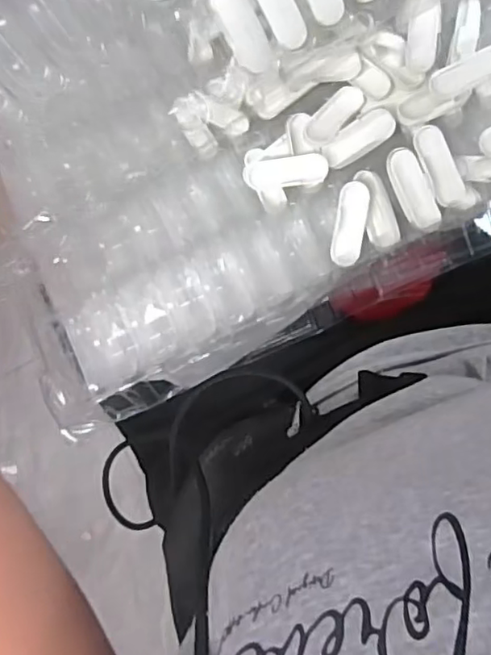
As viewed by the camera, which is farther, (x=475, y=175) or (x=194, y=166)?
(x=194, y=166)

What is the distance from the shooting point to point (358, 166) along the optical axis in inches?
18.26

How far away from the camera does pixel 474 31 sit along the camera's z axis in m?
0.435

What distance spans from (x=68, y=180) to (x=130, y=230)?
0.247 feet

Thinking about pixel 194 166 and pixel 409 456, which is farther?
pixel 194 166

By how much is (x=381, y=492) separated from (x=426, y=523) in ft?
0.083

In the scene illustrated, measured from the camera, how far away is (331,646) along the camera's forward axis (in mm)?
227

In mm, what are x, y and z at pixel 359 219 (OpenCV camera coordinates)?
(90, -87, 457)

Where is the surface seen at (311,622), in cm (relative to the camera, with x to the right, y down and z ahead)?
(2.6, 10.8, 23.6)

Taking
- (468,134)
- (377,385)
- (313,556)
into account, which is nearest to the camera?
(313,556)

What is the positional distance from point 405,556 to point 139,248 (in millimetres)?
358

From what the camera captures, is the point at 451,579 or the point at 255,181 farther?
the point at 255,181

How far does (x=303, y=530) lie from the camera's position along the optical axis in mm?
266

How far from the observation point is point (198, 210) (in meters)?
0.522

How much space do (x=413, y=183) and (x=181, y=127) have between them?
0.209 metres

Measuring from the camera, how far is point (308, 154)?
0.473m

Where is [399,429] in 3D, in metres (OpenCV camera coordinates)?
(0.078, 0.050, 0.303)

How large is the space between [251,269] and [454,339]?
172 millimetres

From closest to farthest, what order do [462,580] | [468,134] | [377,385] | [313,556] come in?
[462,580], [313,556], [377,385], [468,134]

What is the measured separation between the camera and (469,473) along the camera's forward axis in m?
0.256

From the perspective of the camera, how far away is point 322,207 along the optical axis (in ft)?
1.579

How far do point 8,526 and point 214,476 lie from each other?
5.56 inches

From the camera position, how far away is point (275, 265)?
494mm
